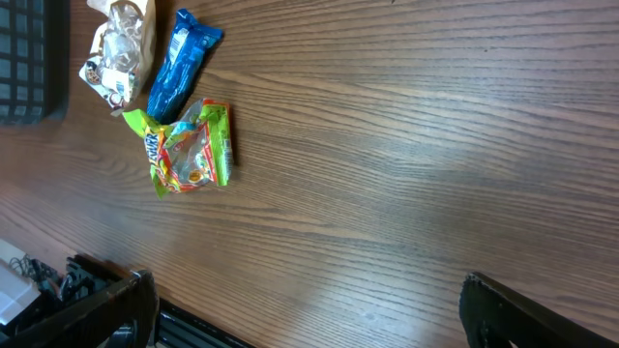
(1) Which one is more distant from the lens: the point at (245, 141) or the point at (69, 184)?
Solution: The point at (69, 184)
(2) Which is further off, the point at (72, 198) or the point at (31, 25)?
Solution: The point at (72, 198)
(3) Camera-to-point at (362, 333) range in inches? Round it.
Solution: 14 inches
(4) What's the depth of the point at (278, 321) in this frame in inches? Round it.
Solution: 16 inches
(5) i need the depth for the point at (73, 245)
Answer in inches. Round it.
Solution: 24 inches
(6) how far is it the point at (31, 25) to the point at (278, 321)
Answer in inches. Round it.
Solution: 23 inches
